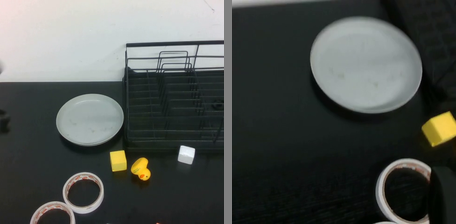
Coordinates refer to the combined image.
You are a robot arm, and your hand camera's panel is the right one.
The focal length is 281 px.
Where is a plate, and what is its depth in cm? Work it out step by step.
Position in the image: (366, 63)
Opposite edges: (310, 65), (421, 65)
Apparent size = 421 − 310 = 111 px
Real size ≈ 19.6 cm
Depth = focal length × real size / apparent size = 281 × 19.6 / 111 = 49.6 cm
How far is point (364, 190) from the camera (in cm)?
40.0
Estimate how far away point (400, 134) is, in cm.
44.8
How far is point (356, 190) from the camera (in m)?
0.398
